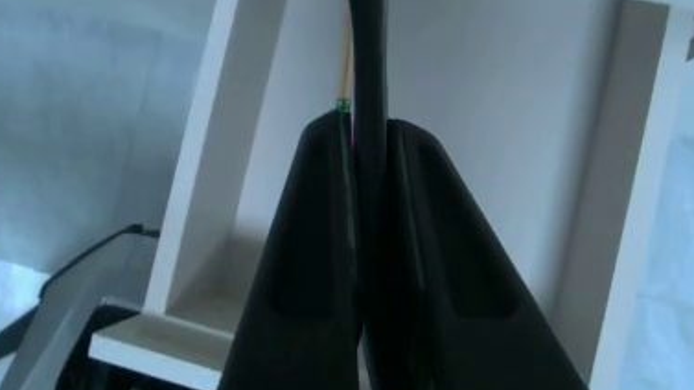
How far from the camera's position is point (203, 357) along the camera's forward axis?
448mm

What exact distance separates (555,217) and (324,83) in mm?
259

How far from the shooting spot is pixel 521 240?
589 mm

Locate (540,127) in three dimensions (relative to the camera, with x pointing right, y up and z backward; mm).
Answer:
(185, 65, -583)

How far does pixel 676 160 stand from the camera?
924mm

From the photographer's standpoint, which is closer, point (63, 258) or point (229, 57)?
point (229, 57)

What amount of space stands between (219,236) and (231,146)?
9.3 centimetres

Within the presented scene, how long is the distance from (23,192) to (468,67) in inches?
32.76

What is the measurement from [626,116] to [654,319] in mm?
553

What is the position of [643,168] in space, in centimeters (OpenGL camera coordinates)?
(21.8, 2.0, -45.2)

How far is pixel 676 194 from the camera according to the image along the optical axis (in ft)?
3.03

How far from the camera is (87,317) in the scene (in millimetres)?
775

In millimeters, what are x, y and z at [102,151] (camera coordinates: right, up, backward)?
(-421, 75, -1019)

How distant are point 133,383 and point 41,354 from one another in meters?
0.12

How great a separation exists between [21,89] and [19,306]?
15.10 inches

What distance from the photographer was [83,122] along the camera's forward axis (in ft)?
3.35

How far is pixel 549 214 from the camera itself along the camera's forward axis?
0.59 meters

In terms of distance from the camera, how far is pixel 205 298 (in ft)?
1.86

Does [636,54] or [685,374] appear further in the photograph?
[685,374]

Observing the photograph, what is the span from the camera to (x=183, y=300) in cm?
51.2
